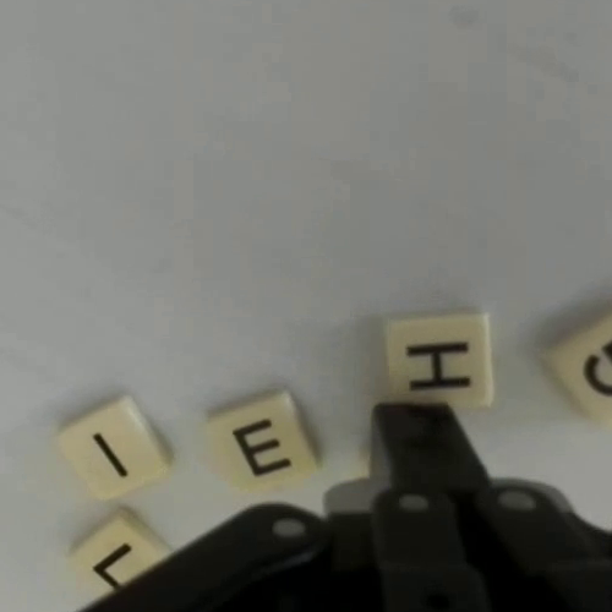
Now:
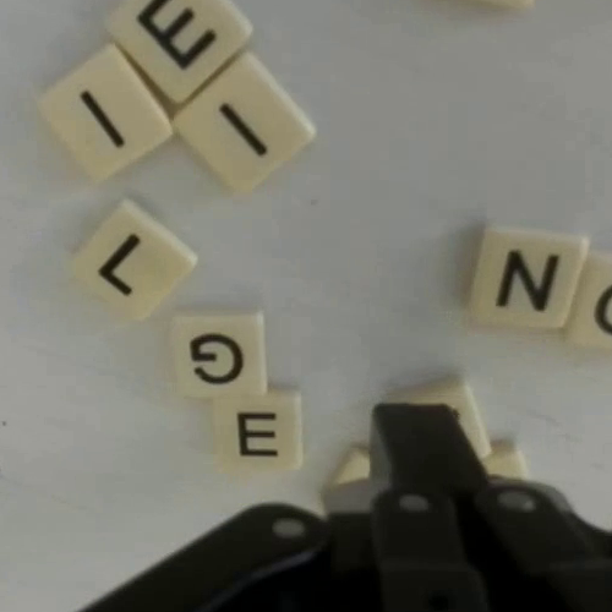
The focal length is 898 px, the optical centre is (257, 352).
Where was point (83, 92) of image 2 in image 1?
[95, 432]
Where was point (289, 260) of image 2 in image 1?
hidden
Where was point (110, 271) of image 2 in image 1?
[103, 567]
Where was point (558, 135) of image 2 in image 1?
hidden
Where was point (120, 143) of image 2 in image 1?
[122, 473]
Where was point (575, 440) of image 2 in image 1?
out of view
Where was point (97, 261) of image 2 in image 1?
[92, 558]
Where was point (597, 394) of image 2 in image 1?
out of view
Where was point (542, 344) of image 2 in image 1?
out of view
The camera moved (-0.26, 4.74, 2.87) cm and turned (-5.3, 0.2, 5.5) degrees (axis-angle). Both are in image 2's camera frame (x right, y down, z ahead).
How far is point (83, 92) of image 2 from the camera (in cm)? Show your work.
In image 1: (95, 432)
Lens distortion: small
Corrected for the turn = (95, 432) rotated by (5.3, -0.2, -5.5) degrees = (97, 364)
Disparity in y = 364 − 92 = 272 px
Pixels from centre = 364 − 352 = 12 px
Depth = (focal length × move down − pixels from centre × move ahead) ÷ disparity = (898 × 4.74 − 12 × 2.87) ÷ 272 = (4256.52 − 34.44) ÷ 272 = 4222.08 ÷ 272 = 15.5 cm
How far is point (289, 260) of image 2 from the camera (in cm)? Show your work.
In image 1: hidden, so can't triangulate
Estimated depth ≈ 17.1 cm
